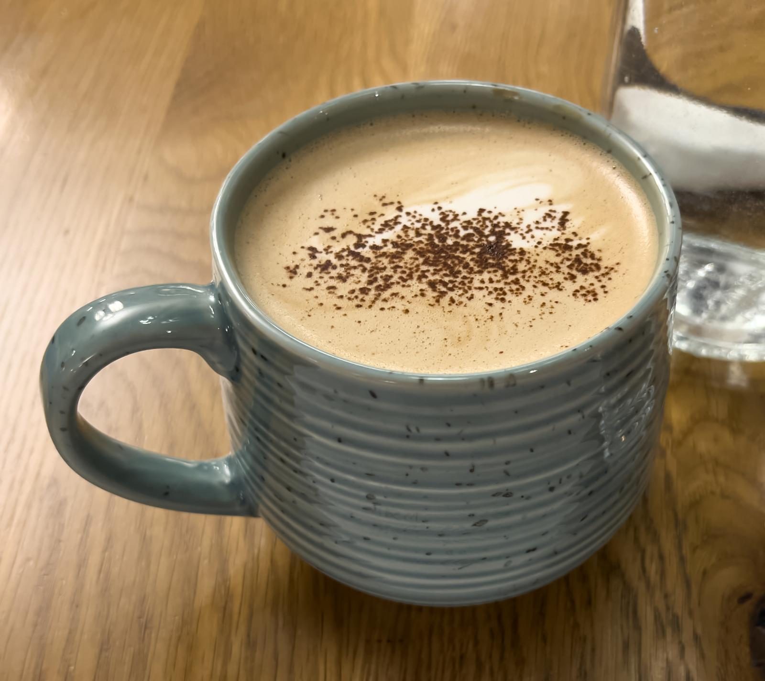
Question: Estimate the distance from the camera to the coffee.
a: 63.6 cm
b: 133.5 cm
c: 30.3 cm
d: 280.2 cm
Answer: c

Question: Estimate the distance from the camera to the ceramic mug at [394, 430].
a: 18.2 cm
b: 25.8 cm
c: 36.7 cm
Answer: b

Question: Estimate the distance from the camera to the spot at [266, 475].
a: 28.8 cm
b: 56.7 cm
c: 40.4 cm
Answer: a

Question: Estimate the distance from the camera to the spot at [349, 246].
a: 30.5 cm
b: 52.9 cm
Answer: a

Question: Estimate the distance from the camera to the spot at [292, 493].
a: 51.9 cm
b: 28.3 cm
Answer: b

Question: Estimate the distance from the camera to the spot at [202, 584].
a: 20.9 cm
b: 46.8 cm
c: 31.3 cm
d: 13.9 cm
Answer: c

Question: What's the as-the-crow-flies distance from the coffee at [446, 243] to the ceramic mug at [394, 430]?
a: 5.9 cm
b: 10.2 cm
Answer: a

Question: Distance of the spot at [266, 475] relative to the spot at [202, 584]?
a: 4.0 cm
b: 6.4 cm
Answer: a

